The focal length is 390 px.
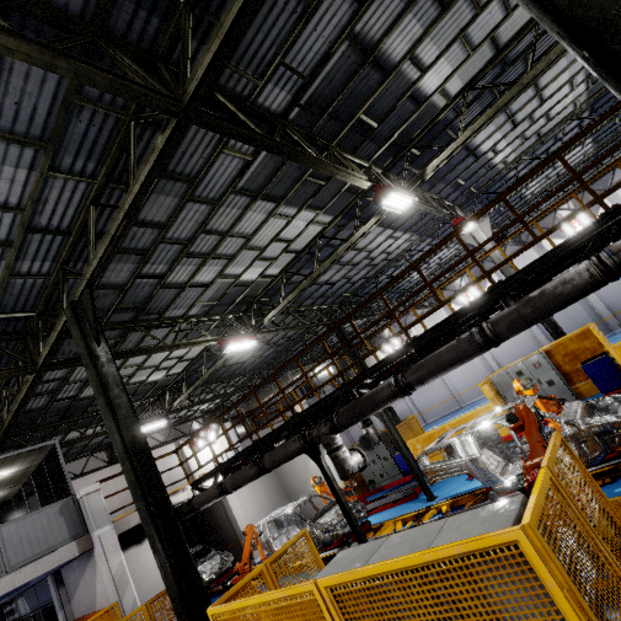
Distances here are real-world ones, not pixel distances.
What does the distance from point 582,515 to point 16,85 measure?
26.0 ft

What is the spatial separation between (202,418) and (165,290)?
20585 mm

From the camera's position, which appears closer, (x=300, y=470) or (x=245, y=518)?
(x=245, y=518)

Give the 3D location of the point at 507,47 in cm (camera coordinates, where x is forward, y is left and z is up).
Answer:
(994, -468, 630)

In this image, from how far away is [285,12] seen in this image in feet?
20.7

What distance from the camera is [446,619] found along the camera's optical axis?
289 centimetres

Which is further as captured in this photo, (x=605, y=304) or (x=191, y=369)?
(x=605, y=304)

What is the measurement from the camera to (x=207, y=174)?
27.5 feet

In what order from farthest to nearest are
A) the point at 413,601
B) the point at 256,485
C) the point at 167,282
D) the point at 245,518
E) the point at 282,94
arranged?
the point at 256,485
the point at 245,518
the point at 167,282
the point at 282,94
the point at 413,601

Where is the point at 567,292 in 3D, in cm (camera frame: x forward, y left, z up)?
(655, -408, 28)

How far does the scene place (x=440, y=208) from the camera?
14.5 m

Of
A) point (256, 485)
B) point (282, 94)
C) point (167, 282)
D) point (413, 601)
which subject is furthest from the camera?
point (256, 485)

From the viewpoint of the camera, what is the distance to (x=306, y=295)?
18309mm

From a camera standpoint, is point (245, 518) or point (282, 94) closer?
point (282, 94)

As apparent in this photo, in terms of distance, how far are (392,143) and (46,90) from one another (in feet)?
27.5

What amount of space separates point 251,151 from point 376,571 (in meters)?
7.89

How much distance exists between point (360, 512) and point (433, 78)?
40.6ft

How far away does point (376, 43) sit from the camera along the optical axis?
7.81 meters

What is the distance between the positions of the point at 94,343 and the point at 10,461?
7.13 m

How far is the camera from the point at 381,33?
25.3 feet

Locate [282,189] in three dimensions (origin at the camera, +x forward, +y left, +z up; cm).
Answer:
(1027, 77, 310)

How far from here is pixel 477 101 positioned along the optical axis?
11550 millimetres

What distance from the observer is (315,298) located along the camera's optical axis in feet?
63.2
